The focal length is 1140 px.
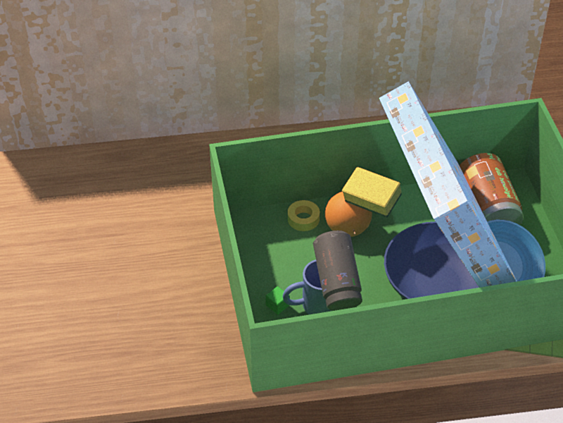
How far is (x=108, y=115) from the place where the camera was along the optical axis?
2.253 m

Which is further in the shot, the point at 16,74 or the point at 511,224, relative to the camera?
the point at 16,74

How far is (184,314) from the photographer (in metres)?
1.932

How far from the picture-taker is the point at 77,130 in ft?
7.450

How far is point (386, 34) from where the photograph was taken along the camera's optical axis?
2195mm

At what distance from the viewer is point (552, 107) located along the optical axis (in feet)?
11.578

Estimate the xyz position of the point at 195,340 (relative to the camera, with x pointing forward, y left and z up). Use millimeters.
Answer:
(1895, 143, -214)

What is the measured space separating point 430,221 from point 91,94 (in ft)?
2.284

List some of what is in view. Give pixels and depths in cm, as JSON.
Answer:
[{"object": "box", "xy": [445, 188], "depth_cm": 168.4}]

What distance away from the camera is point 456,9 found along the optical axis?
217.3cm

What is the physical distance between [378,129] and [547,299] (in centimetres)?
43.1

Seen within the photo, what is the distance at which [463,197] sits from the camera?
1657 mm

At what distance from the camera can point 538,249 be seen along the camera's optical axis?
1.922m

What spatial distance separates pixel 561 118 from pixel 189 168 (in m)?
1.698

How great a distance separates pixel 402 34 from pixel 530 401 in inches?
42.71

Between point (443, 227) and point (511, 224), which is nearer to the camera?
point (443, 227)

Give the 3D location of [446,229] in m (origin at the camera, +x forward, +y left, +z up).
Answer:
(1.681, -0.243, -0.026)

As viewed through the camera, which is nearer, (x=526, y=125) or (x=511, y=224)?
(x=511, y=224)
